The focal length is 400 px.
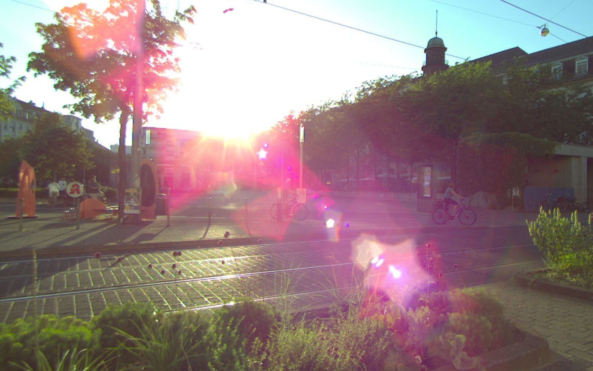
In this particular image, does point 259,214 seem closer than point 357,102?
Yes

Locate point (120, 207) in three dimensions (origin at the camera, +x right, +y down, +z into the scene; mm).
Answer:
(-6912, 850, 15885)

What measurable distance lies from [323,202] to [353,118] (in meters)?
13.0

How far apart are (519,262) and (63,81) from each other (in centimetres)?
1596

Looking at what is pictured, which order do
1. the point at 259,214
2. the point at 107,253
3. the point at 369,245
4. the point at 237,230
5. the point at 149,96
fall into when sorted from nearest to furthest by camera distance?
the point at 107,253, the point at 369,245, the point at 237,230, the point at 149,96, the point at 259,214

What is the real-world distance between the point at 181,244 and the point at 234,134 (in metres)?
68.8

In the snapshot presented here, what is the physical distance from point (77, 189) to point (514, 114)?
37.9 meters

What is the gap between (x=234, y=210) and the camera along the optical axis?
21656 mm

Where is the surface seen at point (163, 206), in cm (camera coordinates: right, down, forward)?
(-464, 69, 1413)

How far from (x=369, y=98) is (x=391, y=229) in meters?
31.2

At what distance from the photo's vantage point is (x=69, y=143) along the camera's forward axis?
98.9ft

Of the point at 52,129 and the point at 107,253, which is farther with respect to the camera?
the point at 52,129

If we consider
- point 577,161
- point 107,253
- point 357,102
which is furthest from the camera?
point 357,102

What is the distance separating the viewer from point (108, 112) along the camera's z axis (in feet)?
55.4

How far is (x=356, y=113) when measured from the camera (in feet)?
128

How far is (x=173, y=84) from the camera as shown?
1530 cm

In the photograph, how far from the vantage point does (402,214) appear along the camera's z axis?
20.1 m

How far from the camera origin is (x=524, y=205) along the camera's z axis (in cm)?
2725

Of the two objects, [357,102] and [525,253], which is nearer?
[525,253]

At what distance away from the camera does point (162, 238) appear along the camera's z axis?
966 centimetres

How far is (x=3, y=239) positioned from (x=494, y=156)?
26990mm

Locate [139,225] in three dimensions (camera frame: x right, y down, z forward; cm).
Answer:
(-518, 125, 1335)

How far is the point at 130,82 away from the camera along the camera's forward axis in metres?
15.2
